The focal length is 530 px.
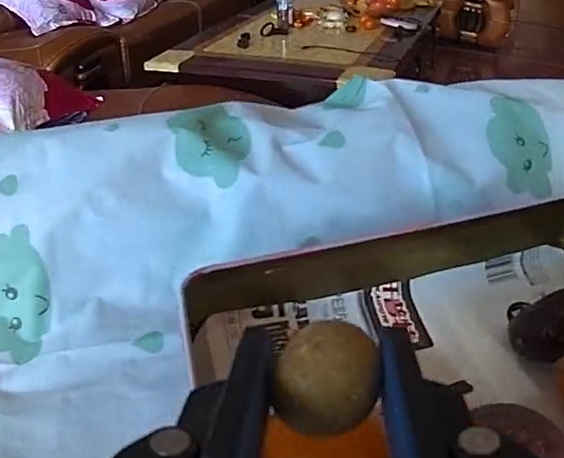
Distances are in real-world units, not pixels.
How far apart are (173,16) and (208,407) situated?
2.661 meters

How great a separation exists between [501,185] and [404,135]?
0.205ft

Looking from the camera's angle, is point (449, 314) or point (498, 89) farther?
point (498, 89)

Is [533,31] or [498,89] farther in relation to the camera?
[533,31]

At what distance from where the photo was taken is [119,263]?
24.0 centimetres

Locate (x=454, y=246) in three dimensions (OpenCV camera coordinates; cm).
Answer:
(7.8, 0.8, 22.7)

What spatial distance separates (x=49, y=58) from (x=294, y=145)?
1831 mm

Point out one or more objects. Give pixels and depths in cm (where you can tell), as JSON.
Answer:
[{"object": "round brown fruit", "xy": [325, 377], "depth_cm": 10.3}, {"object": "dark wrinkled fruit", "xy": [552, 324], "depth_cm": 18.3}, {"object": "tablecloth", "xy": [15, 225], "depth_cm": 23.4}, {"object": "purple fruit", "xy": [526, 437]}, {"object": "pink box", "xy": [390, 243], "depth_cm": 21.3}]

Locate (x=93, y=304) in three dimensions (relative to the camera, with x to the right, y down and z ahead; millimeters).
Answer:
(-90, 36, 236)

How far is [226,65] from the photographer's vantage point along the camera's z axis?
4.989 ft

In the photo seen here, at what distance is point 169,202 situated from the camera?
248mm

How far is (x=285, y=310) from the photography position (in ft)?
0.727

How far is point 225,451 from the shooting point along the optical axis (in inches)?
3.08

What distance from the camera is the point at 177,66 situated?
5.099ft

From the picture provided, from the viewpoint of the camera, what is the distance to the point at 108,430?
188 mm

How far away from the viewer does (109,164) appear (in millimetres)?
249

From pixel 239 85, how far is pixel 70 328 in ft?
4.450

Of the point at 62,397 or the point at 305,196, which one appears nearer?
the point at 62,397
